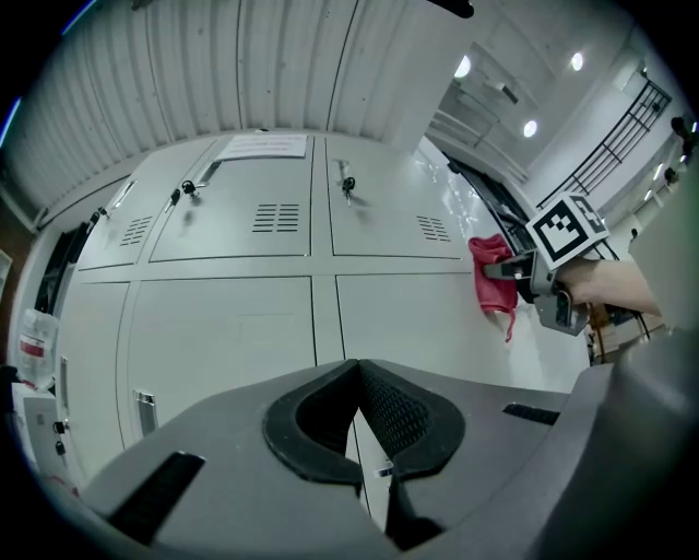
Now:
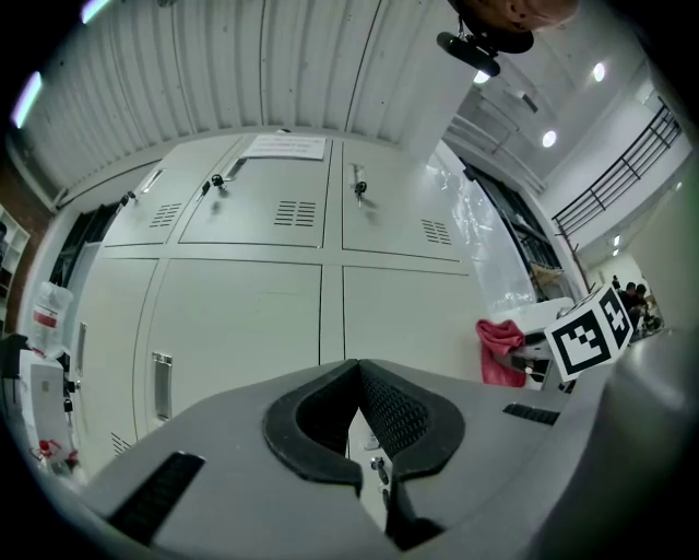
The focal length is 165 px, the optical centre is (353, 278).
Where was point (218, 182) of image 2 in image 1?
[190, 188]
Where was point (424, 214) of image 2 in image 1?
[419, 210]
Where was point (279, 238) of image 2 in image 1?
[259, 248]
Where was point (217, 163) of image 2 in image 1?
[190, 169]
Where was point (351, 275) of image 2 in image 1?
[344, 284]
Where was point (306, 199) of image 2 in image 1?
[287, 201]
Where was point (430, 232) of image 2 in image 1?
[427, 229]
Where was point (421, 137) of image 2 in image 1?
[404, 132]
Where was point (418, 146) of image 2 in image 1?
[402, 141]
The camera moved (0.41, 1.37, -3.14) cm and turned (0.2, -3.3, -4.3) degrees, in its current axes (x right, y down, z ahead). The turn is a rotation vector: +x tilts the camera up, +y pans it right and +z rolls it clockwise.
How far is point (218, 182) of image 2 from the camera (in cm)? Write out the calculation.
Match in image 1: (190, 188)
Lens distortion: too large to triangulate
Depth ≈ 24.7 cm
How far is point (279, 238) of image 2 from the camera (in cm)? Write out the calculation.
Match in image 1: (259, 248)
Lens distortion: too large to triangulate
Depth ≈ 24.6 cm
